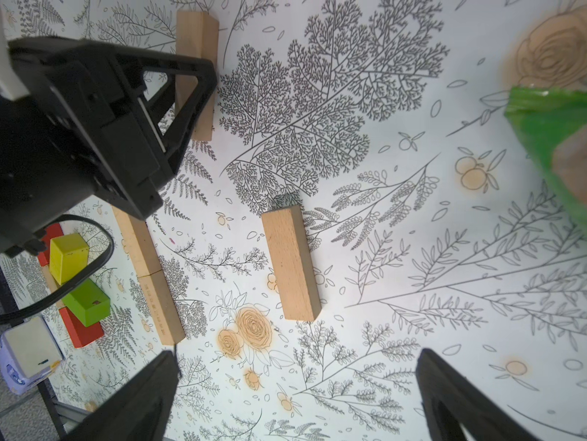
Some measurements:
Q1. Along the viewing direction, how far away is the surface at [263, 371]?
A. 38 centimetres
B. 108 centimetres
C. 64 centimetres
D. 23 centimetres
A1. D.

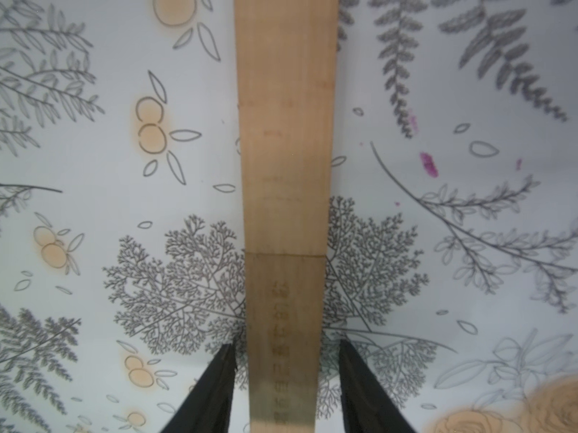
Q2. Along the viewing direction, how far away is the surface at [258, 174]?
A. 3 centimetres
B. 7 centimetres
A2. B.

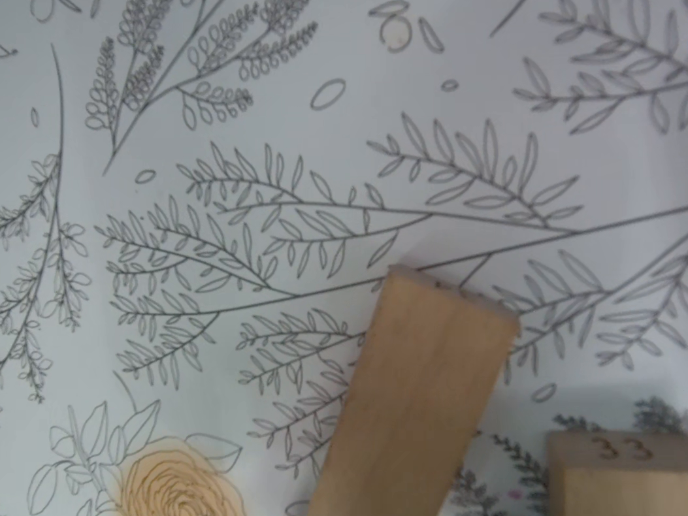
Q3. Along the viewing direction, how far away is the surface at [180, 505]?
A. 54 centimetres
B. 19 centimetres
C. 32 centimetres
D. 12 centimetres
A3. D.

